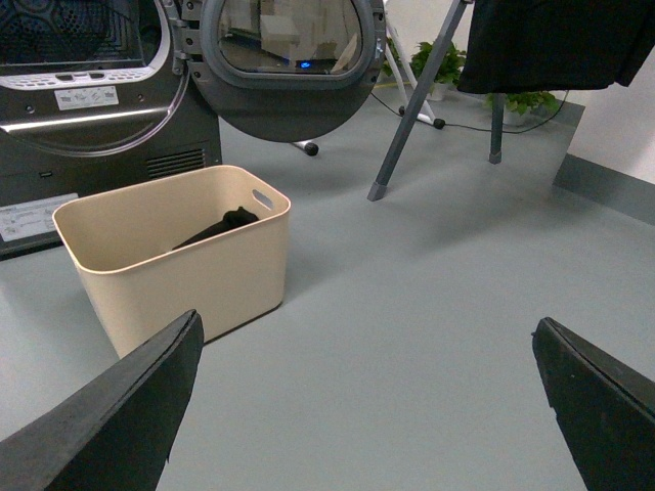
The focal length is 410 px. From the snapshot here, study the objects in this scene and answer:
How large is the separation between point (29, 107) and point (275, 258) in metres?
0.633

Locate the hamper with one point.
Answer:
(180, 256)

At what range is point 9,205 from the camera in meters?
0.912

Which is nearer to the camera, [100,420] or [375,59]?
[100,420]

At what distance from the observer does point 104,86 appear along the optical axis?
0.918 meters

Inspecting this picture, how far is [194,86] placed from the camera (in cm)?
101.7

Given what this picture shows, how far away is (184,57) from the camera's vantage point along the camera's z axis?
947 millimetres

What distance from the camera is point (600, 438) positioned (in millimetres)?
79

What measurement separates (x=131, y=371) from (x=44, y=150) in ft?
3.434

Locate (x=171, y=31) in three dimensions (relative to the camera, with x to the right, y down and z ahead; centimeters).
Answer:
(-36.0, -50.8, 93.3)

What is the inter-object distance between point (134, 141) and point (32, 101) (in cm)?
21.1

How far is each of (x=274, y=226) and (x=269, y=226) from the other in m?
0.012

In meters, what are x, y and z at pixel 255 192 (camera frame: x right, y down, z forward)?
(-0.156, -0.127, 0.886)

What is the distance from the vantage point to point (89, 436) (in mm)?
61

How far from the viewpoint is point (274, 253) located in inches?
30.42

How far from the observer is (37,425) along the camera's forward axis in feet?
0.207

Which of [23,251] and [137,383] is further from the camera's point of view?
[23,251]

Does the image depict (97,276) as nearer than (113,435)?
No
